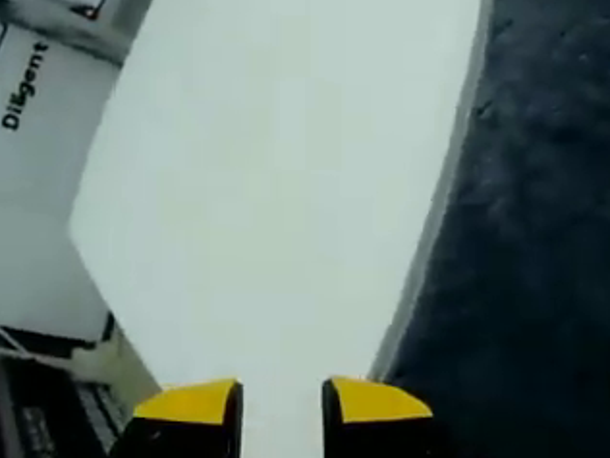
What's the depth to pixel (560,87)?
~16.6 cm
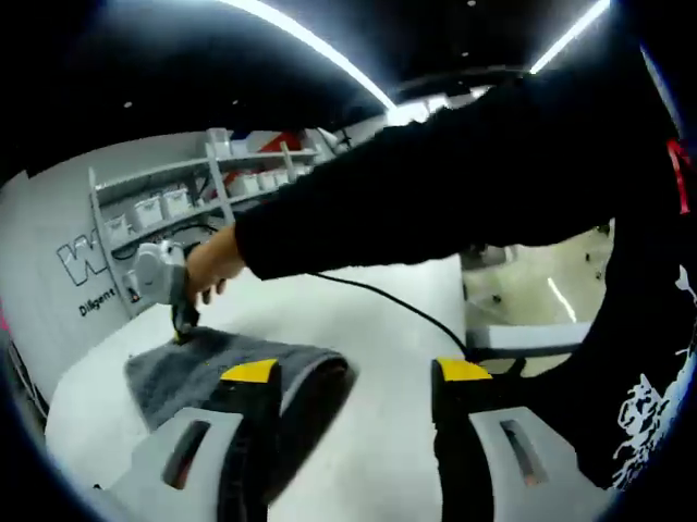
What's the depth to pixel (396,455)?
~11.0 cm
